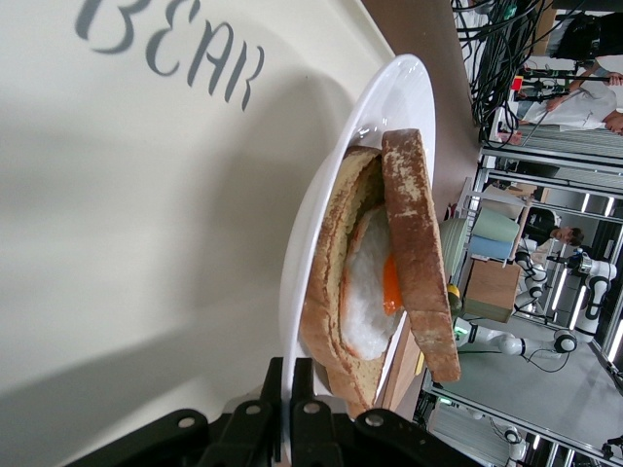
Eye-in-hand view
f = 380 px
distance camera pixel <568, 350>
229.4 cm
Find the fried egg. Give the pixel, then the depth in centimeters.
<376, 293>, 17.9 cm
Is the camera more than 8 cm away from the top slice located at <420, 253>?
yes
